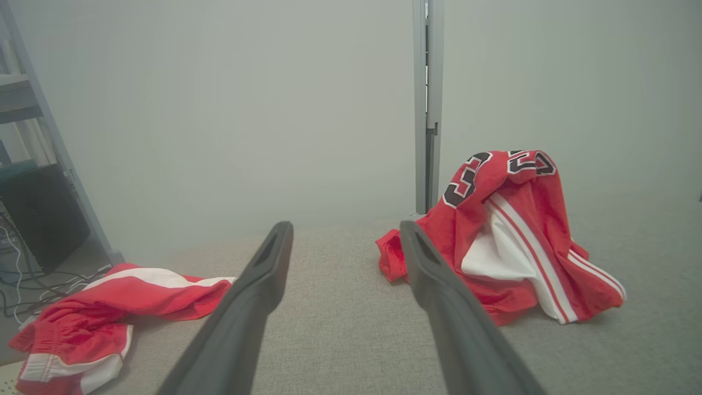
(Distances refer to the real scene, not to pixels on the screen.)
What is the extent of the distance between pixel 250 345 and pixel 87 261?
184.2 centimetres

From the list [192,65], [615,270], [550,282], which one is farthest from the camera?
[192,65]

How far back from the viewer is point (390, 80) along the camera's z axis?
27.12 inches

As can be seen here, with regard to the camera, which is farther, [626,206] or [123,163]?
[123,163]

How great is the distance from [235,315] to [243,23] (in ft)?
2.42

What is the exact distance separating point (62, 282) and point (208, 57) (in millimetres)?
1292

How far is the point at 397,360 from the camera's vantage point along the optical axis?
9.12 inches

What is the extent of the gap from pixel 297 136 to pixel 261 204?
0.23m

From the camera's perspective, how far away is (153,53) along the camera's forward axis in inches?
24.89

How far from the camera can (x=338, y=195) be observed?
30.99 inches

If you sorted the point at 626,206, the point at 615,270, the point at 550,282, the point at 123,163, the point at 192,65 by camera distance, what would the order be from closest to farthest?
the point at 550,282 → the point at 615,270 → the point at 626,206 → the point at 192,65 → the point at 123,163

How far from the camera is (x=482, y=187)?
0.27 m

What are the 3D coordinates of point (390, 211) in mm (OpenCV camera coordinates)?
(122, 64, 812)

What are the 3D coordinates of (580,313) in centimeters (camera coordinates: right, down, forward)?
(21.1, 11.3, 23.7)

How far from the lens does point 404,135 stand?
0.74m

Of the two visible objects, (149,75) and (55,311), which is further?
(149,75)

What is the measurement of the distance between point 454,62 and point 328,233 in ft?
1.80

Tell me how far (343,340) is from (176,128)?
0.70 m

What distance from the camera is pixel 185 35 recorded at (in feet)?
2.05

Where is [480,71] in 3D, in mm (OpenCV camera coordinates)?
(340, -310, 693)

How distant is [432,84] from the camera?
0.70m

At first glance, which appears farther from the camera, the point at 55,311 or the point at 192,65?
the point at 192,65

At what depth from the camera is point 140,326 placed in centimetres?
30.8
